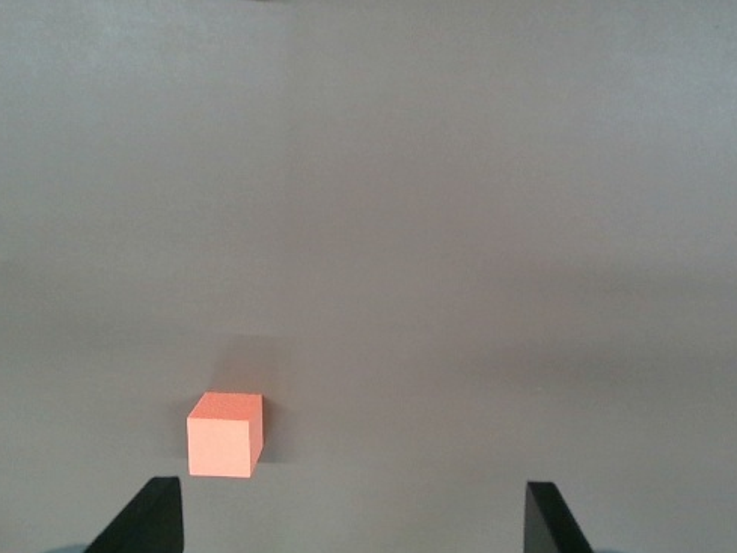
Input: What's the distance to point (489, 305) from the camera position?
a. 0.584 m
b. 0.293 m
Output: a
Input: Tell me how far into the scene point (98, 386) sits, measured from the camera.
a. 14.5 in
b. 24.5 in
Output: b
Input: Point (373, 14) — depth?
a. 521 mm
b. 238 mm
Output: a
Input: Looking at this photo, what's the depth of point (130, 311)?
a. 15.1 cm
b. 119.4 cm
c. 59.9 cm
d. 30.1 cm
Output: c
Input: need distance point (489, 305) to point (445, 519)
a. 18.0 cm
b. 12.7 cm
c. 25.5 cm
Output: c
